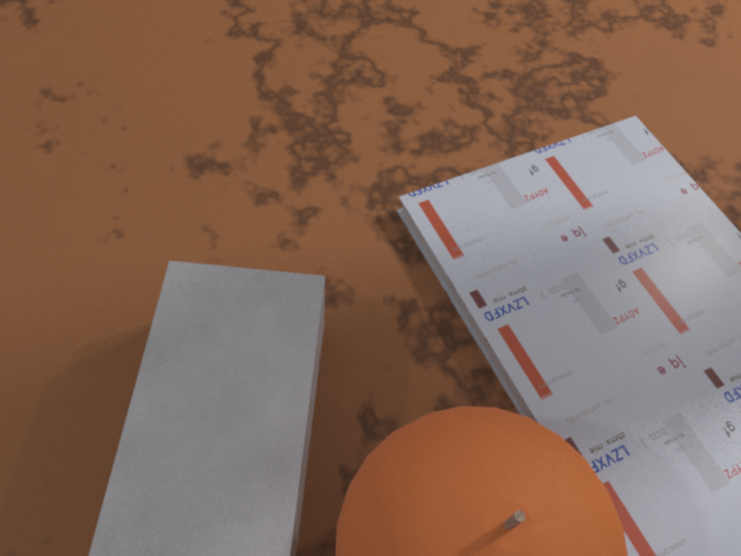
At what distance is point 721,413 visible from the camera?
0.25 metres

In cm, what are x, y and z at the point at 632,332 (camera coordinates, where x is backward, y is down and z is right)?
(-26.9, 2.2, 10.6)

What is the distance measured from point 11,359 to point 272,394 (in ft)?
0.38

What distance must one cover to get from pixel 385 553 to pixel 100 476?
121mm

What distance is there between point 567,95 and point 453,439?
23.9cm

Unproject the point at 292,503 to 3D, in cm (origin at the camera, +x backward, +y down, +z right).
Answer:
(-19.9, 6.8, -2.4)

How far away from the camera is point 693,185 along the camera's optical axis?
0.31m

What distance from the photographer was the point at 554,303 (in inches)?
10.79

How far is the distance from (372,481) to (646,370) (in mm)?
135

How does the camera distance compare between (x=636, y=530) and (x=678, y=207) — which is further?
(x=678, y=207)

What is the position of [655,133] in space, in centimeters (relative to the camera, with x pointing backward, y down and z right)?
(-34.4, -7.5, 14.8)

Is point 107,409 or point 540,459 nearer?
point 540,459

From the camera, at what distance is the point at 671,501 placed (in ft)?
0.77

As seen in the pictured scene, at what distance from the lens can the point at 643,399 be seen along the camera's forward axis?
254 millimetres

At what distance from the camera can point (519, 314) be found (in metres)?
0.27

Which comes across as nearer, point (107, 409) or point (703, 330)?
point (107, 409)

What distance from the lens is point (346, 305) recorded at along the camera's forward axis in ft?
0.92

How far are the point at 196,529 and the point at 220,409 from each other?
0.04m

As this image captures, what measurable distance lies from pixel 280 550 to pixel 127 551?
4.3 cm

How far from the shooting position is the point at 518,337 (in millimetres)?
265

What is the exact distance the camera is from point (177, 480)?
0.657ft

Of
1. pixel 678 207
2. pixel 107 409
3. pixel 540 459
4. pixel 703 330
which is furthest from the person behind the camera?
pixel 678 207

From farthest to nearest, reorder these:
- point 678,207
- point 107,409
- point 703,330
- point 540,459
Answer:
point 678,207 > point 703,330 > point 107,409 > point 540,459
